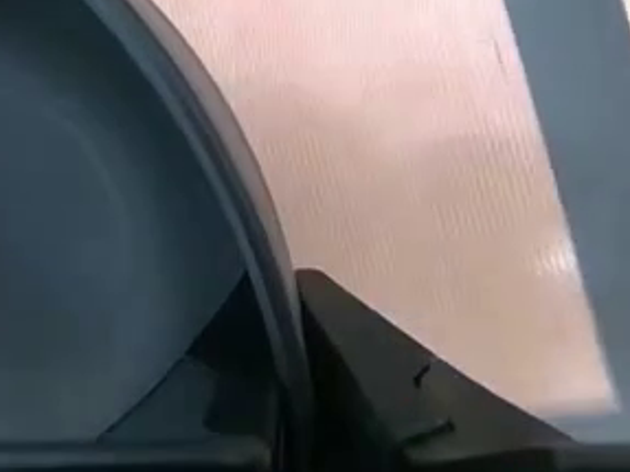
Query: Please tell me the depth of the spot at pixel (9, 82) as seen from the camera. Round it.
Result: 0.12 metres.
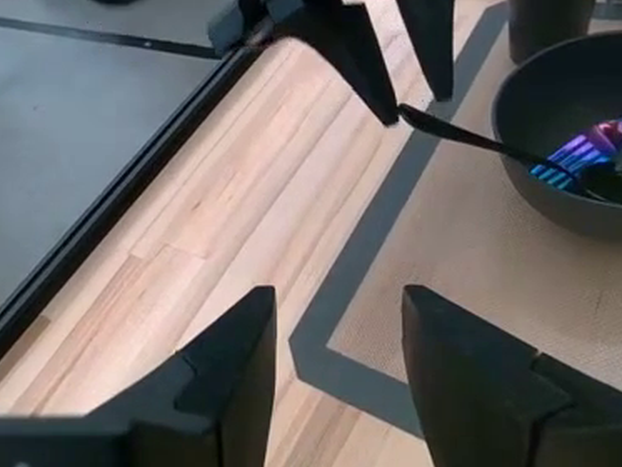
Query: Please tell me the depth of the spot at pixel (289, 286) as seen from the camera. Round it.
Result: 0.39 metres.
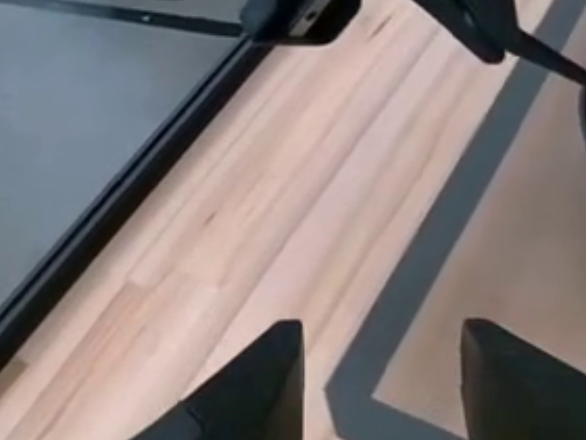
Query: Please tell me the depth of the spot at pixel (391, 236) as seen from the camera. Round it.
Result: 0.41 metres.
